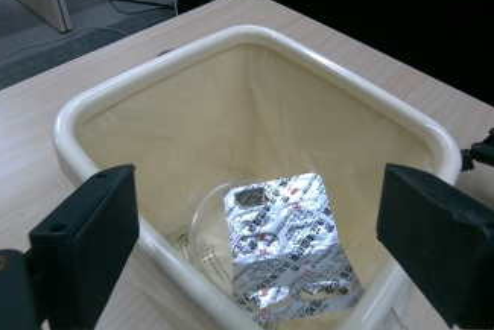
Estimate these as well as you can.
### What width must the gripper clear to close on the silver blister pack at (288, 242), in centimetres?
5.6

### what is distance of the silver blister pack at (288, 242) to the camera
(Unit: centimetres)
17.4

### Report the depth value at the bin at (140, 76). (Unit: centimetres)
17.3

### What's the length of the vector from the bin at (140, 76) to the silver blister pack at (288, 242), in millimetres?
117

